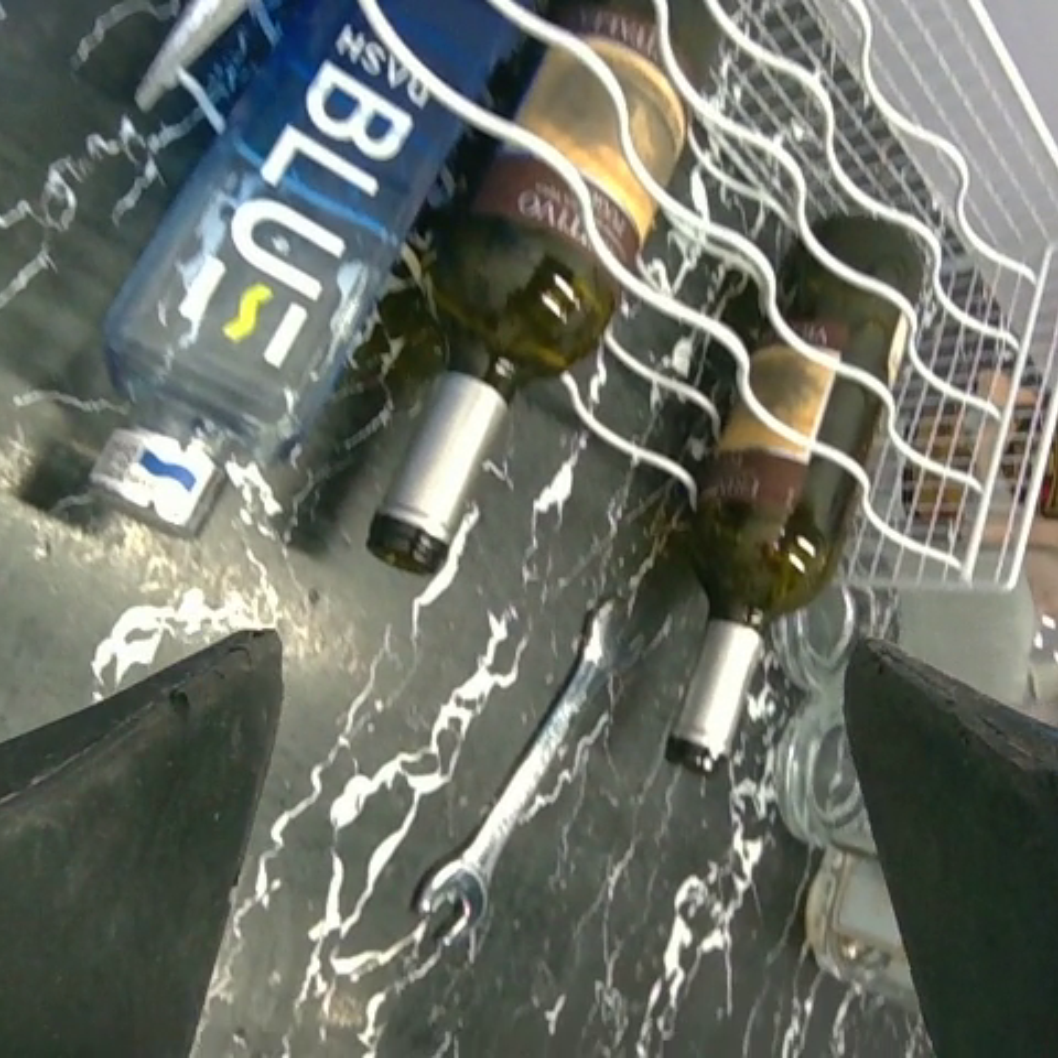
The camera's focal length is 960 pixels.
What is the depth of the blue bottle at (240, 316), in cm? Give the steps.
True span ~ 15.8 cm
Edges: (127, 512), (391, 55)
Span in the image = sqrt((391 - 127)**2 + (512 - 55)**2) = 528 px
Depth = focal length * true span / span in the image = 960 * 15.8 / 528 = 28.7 cm
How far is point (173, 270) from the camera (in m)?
0.257
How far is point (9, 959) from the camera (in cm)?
7.8
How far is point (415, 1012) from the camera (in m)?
0.393
